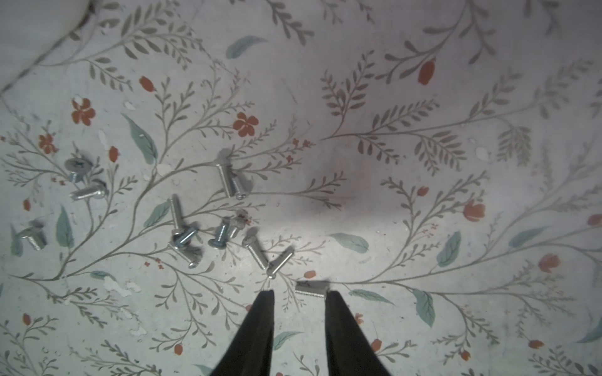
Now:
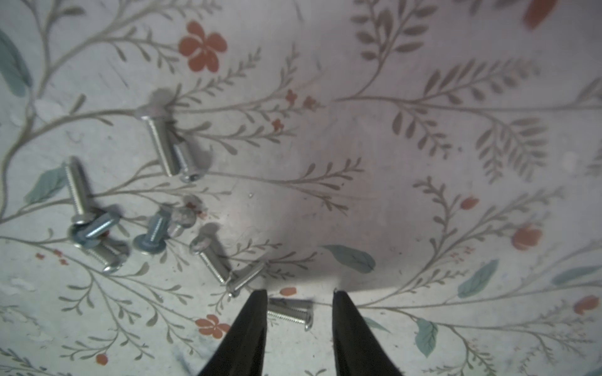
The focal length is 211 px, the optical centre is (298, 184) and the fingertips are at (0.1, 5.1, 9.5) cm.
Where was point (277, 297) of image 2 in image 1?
[302, 280]
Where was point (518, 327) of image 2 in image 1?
[499, 290]
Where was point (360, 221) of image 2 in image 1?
[351, 214]
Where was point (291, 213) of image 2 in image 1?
[304, 213]
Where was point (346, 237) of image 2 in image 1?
[344, 226]
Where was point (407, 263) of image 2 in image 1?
[391, 241]
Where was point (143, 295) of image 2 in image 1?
[210, 288]
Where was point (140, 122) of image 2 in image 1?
[213, 168]
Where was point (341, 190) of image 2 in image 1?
[334, 193]
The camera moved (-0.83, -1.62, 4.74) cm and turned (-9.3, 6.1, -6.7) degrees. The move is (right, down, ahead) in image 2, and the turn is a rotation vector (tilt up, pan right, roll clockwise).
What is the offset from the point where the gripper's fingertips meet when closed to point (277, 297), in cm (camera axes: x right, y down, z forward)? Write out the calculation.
Same point in image 1: (302, 280)
Lens distortion: small
Corrected for the turn = (302, 280) rotated by (9.3, -6.1, 6.7) degrees = (271, 240)
Parallax in y = 240 - 297 = -57 px
Pixels from centre = 240 - 184 = 56 px
Depth = (focal length * move down - pixels from centre * move ahead) / parallax = (211 * (-1.62) - 56 * 4.74) / (-57) = (-341.82 - 265.44) / (-57) = -607.26 / (-57) = 10.7 cm
Right of the camera ≈ -1.1 cm
Down from the camera ≈ 5.3 cm
Offset = (right, down, depth) - fingertips = (-1.1, 5.3, 10.7) - (0.1, 5.1, 9.5) = (-1.2, 0.2, 1.2) cm
Would the fingertips close on that exact spot? maybe
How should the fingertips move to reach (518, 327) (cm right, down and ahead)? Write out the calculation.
Same point in image 1: (499, 290)
Lens distortion: small
Corrected for the turn = (499, 290) rotated by (9.3, -6.1, 6.7) degrees = (439, 261)
Parallax in x = 439 - 518 = -79 px
Pixels from centre = 439 - 298 = 141 px
Depth = (focal length * move right - pixels from centre * move ahead) / parallax = (211 * (-0.83) - 141 * 4.74) / (-79) = (-175.13 - 668.34) / (-79) = -843.47 / (-79) = 10.7 cm
Right of the camera ≈ 11.2 cm
Down from the camera ≈ 6.8 cm
Offset = (right, down, depth) - fingertips = (11.2, 6.8, 10.7) - (0.1, 5.1, 9.5) = (11.1, 1.7, 1.2) cm
Would the fingertips close on that exact spot? no
